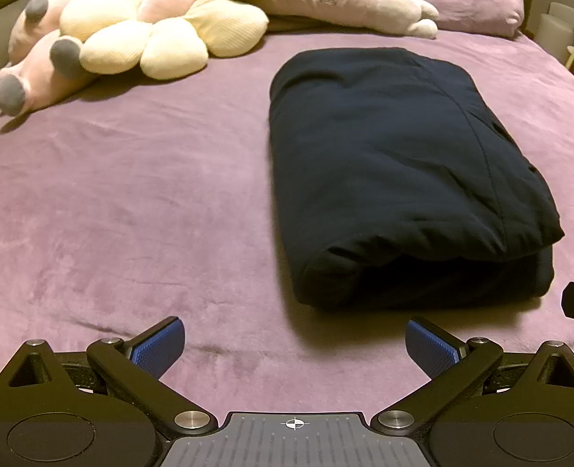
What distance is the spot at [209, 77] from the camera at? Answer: Roughly 60.6 cm from the viewpoint.
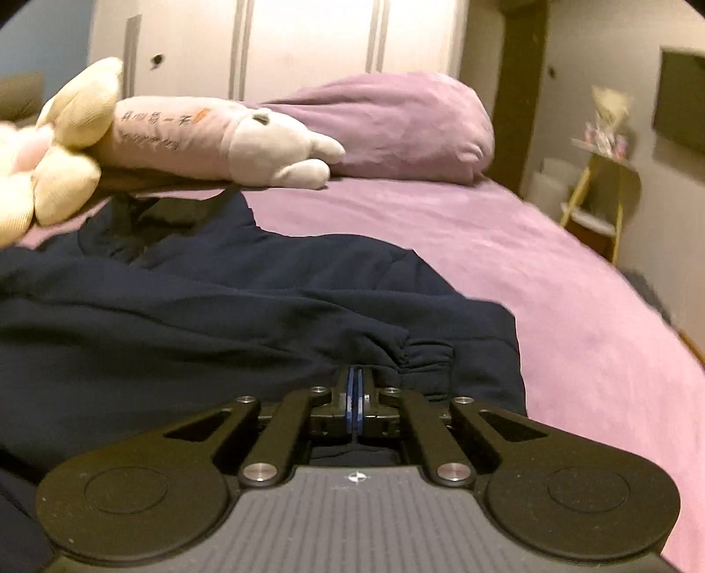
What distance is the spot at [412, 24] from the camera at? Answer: Roughly 143.6 cm from the viewpoint.
